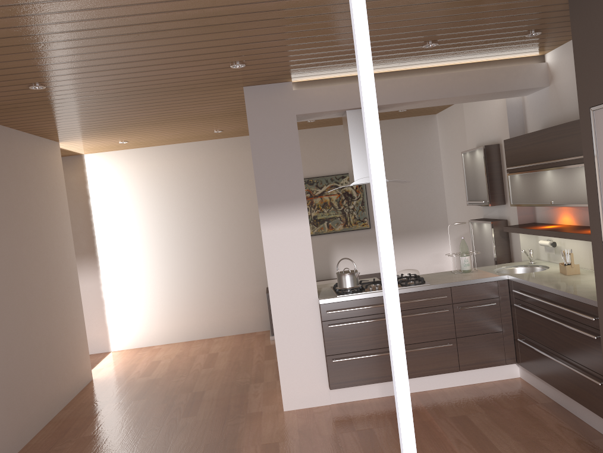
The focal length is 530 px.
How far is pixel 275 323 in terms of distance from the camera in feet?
14.4

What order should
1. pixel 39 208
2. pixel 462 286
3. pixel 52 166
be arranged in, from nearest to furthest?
pixel 462 286
pixel 39 208
pixel 52 166

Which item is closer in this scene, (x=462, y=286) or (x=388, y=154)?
(x=462, y=286)

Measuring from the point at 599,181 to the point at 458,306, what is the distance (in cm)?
173

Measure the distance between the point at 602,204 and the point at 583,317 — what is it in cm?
81

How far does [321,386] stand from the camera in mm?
4419

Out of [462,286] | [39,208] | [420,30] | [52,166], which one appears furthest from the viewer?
[52,166]

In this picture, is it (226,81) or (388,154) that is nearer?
(226,81)

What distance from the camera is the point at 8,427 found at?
4.13 metres

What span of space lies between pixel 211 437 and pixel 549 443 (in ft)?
7.88

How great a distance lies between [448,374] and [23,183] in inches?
165

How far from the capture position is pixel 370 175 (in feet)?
3.11

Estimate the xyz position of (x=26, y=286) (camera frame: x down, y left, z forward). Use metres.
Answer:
(0.53, 2.46, 4.72)

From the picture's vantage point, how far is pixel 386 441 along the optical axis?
3.65m

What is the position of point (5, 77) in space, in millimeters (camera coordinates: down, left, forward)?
(-919, 1832, 3261)

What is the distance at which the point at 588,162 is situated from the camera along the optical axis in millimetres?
3041

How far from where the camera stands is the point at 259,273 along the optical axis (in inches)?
287

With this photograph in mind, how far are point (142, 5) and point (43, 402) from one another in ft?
12.7

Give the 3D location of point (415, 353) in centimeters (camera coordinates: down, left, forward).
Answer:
(106, -95, 438)

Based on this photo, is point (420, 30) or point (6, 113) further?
point (6, 113)

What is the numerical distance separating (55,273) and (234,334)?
8.86 feet

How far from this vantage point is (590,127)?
2985mm

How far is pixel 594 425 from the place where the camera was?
348cm
